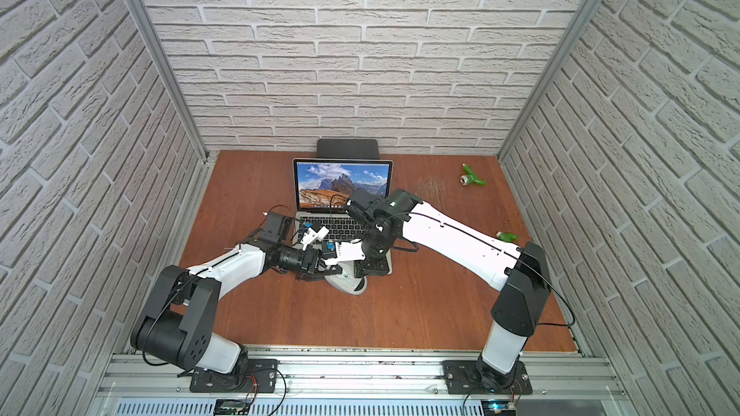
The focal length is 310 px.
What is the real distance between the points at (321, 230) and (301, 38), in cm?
55.8
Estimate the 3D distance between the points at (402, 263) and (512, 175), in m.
0.61
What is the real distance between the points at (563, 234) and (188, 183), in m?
1.27
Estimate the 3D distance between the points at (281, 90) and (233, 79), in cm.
15.5
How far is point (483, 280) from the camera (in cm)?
50.2
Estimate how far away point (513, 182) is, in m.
1.20
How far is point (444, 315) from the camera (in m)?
0.85
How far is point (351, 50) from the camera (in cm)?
94.5
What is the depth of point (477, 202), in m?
1.10
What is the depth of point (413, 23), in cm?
88.3
